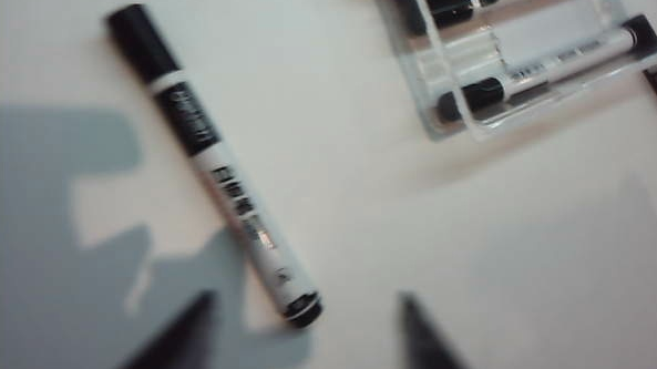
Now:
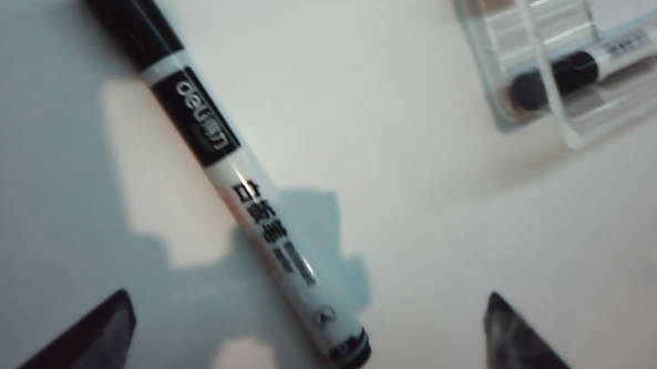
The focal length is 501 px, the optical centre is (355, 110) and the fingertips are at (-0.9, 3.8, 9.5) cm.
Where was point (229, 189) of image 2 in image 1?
[208, 173]
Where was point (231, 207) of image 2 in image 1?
[209, 188]
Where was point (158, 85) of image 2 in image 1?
[160, 95]
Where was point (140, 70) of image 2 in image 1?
[147, 83]
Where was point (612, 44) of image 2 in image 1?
[514, 72]
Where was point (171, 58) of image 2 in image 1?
[171, 75]
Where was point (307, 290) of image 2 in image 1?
[269, 254]
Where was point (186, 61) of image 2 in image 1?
[184, 78]
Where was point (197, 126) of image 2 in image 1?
[186, 124]
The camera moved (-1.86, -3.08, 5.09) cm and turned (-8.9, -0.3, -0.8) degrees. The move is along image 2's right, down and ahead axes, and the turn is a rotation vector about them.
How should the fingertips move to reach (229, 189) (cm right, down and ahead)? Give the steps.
Match in image 1: (208, 173)
Lens distortion: small
Corrected for the turn = (208, 173) rotated by (8.9, 0.3, 0.8) degrees = (212, 93)
Parallax in y = 93 - 189 = -96 px
Pixels from centre = 93 - 110 = -17 px
Depth = (focal length * move down - pixels from centre * move ahead) / parallax = (501 * (-3.08) - (-17) * 5.09) / (-96) = (-1543.08 - (-86.53)) / (-96) = -1456.55 / (-96) = 15.2 cm
Right of the camera = (x - centre x) * depth / focal length = (229 - 355) * 15.2 / 501 = -3.8 cm
Down from the camera = (y - centre y) * depth / focal length = (189 - 110) * 15.2 / 501 = 2.4 cm
From the fingertips = (right, down, depth) - fingertips = (-3.8, 2.4, 15.2) - (-0.9, 3.8, 9.5) = (-2.9, -1.4, 5.7) cm
If I closed now, would that point be between the fingertips? no
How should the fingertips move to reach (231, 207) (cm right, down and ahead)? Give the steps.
Match in image 1: (209, 188)
Lens distortion: small
Corrected for the turn = (209, 188) rotated by (8.9, 0.3, 0.8) degrees = (213, 108)
Parallax in y = 108 - 207 = -99 px
Pixels from centre = 108 - 110 = -2 px
Depth = (focal length * move down - pixels from centre * move ahead) / parallax = (501 * (-3.08) - (-2) * 5.09) / (-99) = (-1543.08 - (-10.18)) / (-99) = -1532.9 / (-99) = 15.5 cm
Right of the camera = (x - centre x) * depth / focal length = (231 - 355) * 15.5 / 501 = -3.8 cm
Down from the camera = (y - centre y) * depth / focal length = (207 - 110) * 15.5 / 501 = 3.0 cm
From the fingertips = (right, down, depth) - fingertips = (-3.8, 3.0, 15.5) - (-0.9, 3.8, 9.5) = (-2.9, -0.8, 6.0) cm
If I closed now, would that point be between the fingertips? no
